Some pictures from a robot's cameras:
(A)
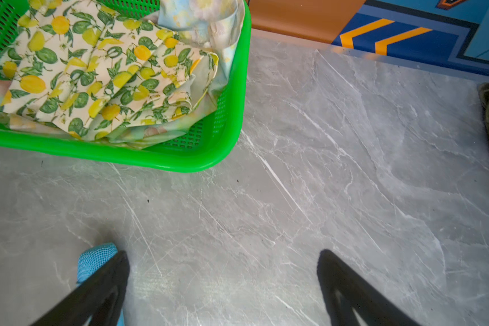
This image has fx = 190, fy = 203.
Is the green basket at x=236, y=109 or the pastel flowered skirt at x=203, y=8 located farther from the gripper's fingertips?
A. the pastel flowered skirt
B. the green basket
A
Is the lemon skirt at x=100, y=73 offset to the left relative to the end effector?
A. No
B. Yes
B
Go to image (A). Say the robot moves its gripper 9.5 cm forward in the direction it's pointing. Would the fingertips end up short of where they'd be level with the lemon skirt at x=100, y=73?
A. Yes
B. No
A
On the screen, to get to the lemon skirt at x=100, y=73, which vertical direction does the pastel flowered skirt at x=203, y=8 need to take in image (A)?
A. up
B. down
B
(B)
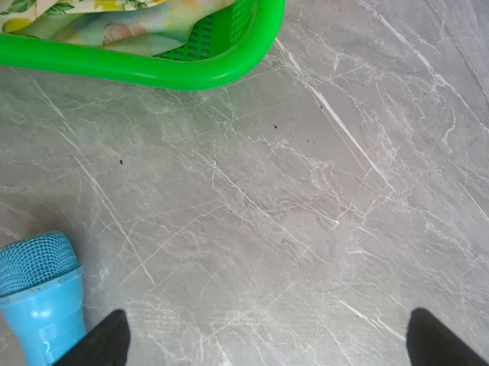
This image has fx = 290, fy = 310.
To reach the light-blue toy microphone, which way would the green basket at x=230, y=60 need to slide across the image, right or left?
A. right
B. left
B
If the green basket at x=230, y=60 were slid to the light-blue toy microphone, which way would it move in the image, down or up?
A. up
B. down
B
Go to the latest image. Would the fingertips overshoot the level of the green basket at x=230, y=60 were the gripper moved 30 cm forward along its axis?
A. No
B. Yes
B
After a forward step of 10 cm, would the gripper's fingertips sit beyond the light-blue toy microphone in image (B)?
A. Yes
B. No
A
